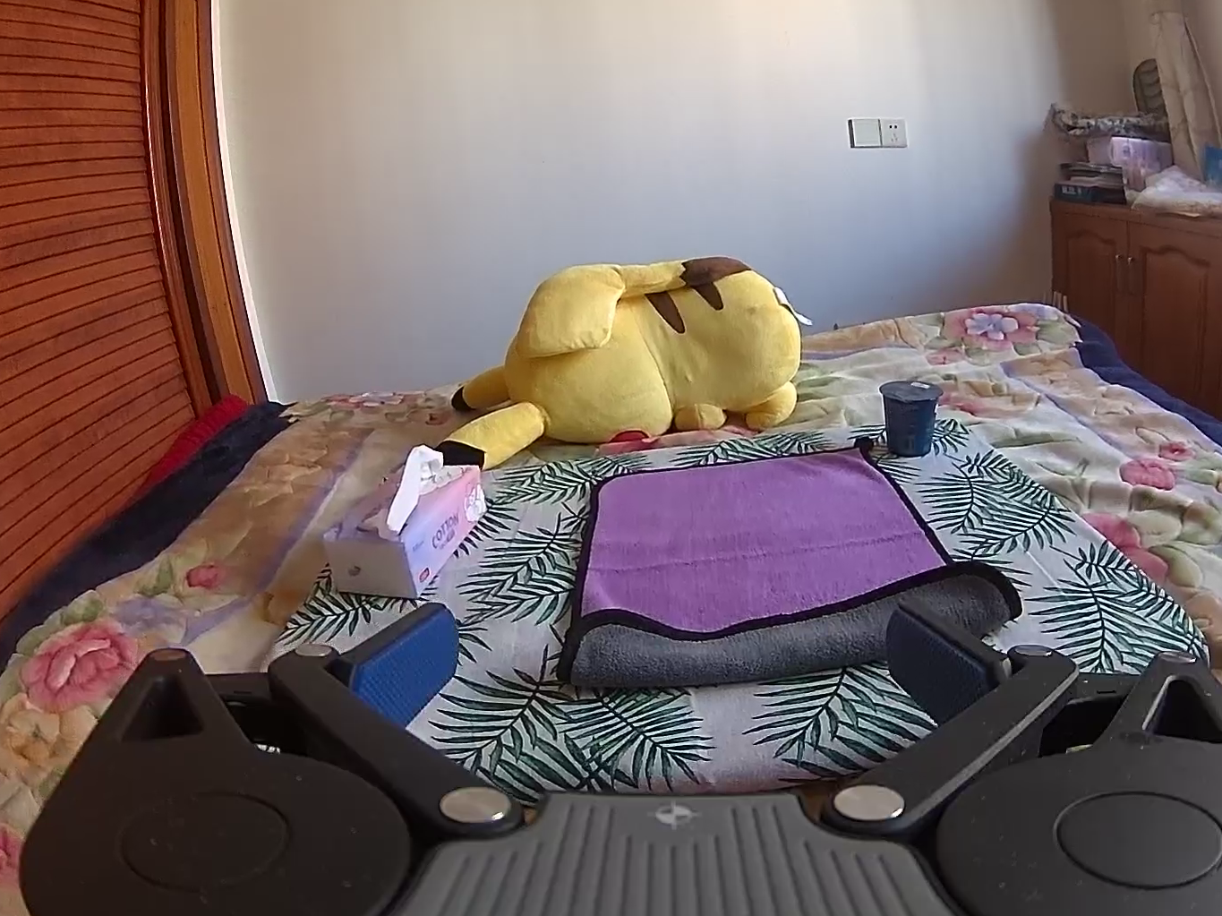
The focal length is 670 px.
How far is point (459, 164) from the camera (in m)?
1.62
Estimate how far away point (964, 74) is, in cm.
156.9
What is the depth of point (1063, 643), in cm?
36.3
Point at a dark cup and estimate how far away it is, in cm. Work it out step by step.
Location: (911, 402)
Endpoints: (911, 380), (911, 456)
Apparent span = 456 - 380 = 76 px
True span ~ 7.8 cm
Distance = focal length * true span / apparent span = 670 * 7.8 / 76 = 68.8 cm
